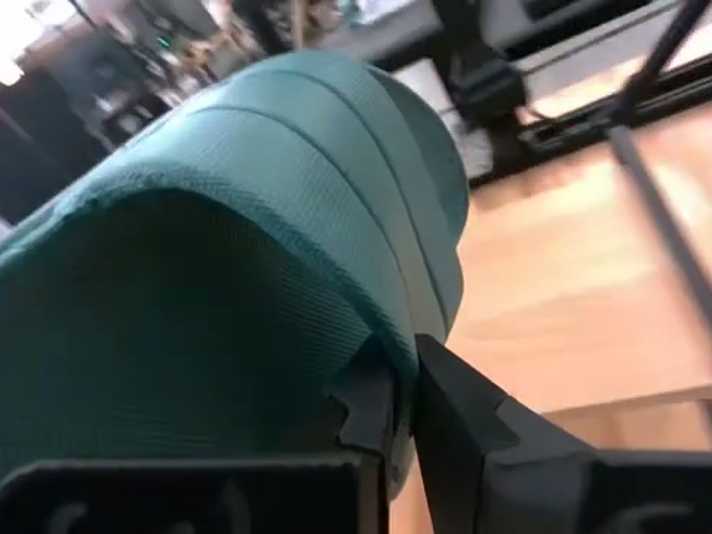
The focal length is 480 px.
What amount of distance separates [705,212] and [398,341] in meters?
0.52

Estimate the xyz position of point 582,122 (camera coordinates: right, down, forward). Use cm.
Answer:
(30.2, -19.3, 64.1)

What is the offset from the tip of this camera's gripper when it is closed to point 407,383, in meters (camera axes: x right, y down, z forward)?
(0.000, 0.002, -0.020)

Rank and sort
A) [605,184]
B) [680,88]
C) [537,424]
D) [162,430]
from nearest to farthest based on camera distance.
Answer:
[537,424]
[162,430]
[605,184]
[680,88]

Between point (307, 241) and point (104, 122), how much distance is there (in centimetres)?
477.3

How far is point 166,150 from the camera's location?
3.36 inches

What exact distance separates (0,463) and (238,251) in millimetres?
69

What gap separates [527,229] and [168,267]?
31.6 cm

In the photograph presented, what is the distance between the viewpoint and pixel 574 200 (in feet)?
1.22

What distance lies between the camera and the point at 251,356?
5.36 inches

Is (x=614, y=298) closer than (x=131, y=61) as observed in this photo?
Yes

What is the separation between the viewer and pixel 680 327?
263 mm

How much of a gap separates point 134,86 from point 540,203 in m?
4.50

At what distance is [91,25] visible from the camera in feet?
12.81

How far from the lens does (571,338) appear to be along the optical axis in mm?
292

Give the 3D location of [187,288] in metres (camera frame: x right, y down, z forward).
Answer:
(-0.045, 0.006, 0.127)

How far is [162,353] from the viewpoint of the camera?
0.12m

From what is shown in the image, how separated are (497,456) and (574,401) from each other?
23.8cm

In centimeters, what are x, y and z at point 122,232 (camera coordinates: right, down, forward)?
(-5.3, -0.8, 10.9)

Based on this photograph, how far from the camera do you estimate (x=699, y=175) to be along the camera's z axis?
51.0cm

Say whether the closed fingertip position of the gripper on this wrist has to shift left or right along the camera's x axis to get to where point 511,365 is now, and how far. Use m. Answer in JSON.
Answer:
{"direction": "right", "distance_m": 0.088}

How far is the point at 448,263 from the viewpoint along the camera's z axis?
14.6cm

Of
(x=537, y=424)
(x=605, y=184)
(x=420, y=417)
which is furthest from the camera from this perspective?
(x=605, y=184)

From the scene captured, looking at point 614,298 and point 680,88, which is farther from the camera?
point 680,88

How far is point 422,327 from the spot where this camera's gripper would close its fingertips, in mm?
14

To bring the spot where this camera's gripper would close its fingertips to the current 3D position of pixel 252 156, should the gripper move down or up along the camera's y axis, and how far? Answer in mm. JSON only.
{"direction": "up", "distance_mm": 40}
